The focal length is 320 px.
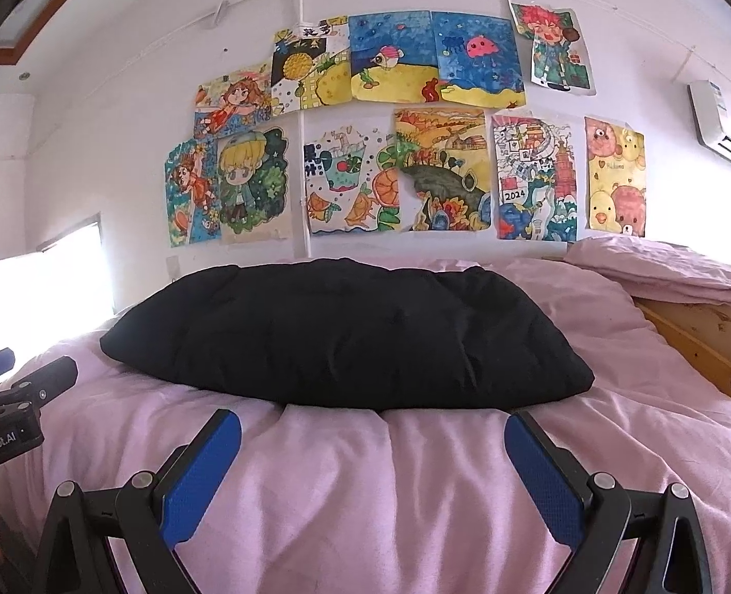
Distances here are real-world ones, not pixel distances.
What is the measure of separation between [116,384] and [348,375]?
0.831ft

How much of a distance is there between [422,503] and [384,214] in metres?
0.791

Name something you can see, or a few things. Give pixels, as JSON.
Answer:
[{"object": "bunched pink sheet", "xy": [677, 270]}]

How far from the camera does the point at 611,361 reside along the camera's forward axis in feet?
0.953

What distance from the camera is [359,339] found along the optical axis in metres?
0.259

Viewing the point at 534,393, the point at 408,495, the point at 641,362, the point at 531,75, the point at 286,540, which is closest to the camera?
the point at 286,540

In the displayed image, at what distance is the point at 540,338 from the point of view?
9.94 inches

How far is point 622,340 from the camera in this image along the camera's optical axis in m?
0.323

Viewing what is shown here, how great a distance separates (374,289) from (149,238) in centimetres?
110.7

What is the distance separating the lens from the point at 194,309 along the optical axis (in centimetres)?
33.9

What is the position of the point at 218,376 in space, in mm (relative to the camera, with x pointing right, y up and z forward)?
(-138, -73, 267)

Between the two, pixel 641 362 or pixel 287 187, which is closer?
pixel 641 362

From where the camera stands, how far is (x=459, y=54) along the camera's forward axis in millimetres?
690

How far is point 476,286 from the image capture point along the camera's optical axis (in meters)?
0.348

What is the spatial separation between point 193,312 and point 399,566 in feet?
1.077

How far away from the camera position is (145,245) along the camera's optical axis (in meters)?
1.009

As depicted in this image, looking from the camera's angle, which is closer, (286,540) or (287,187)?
(286,540)

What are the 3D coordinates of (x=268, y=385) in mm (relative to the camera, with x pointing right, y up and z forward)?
(-86, -77, 262)
